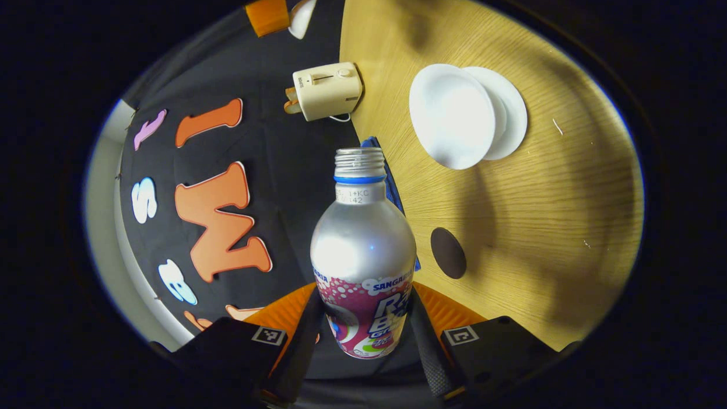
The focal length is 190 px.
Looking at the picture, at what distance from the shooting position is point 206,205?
17.68 inches

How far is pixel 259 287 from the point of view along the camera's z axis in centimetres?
48.0

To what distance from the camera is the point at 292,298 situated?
0.338ft

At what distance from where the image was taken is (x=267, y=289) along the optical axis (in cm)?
48.5

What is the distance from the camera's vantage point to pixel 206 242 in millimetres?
447

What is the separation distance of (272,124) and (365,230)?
568 mm

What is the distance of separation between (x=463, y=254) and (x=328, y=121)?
574 millimetres

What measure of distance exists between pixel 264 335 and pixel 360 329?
6.3 cm

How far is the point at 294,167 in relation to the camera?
1.739 ft

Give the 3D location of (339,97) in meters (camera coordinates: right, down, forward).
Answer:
(-0.059, -0.304, 0.393)

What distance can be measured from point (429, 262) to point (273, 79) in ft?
2.58

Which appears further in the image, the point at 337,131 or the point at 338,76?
the point at 337,131

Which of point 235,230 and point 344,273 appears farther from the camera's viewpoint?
point 235,230

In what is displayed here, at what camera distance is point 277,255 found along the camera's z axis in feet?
1.63

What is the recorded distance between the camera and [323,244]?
9.0cm

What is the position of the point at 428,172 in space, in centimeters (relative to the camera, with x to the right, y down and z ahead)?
(10.1, -5.7, 27.5)

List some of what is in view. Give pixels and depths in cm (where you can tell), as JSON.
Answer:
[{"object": "silver bottle", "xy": [362, 241], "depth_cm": 8.5}, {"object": "open teacup", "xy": [452, 121]}, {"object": "dark round coaster", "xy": [448, 252], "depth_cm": 28.4}]

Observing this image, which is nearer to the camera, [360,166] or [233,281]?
[360,166]
